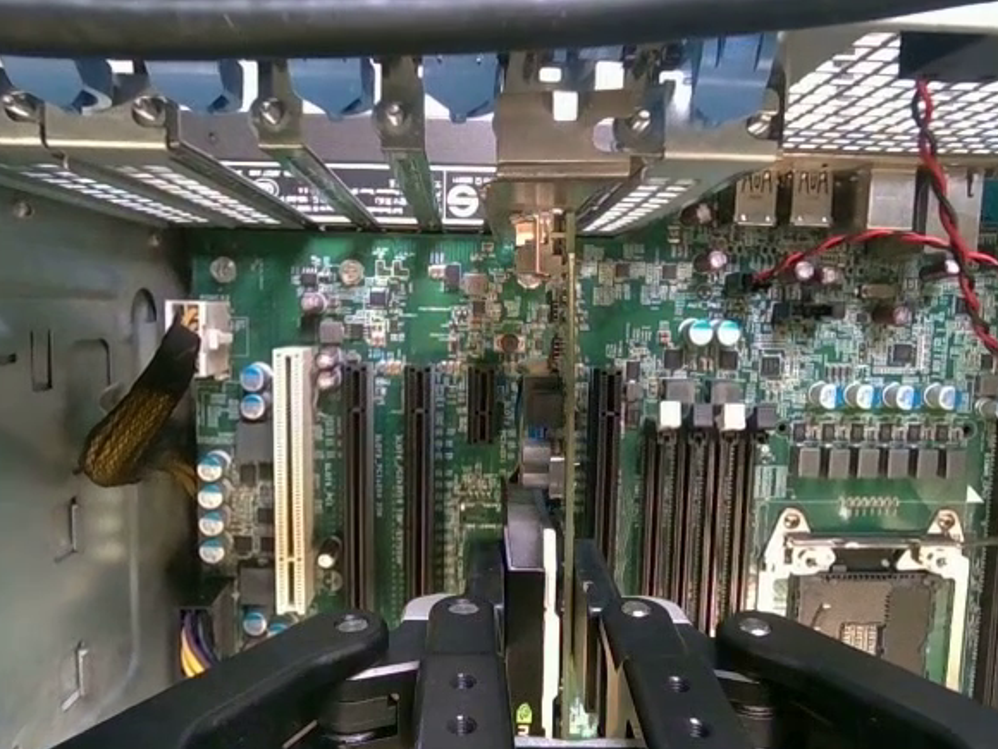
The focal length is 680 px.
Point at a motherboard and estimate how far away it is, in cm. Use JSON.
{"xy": [787, 434], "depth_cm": 23.1}
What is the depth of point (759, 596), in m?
0.234
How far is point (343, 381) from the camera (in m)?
0.221
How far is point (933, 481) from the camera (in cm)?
23.4
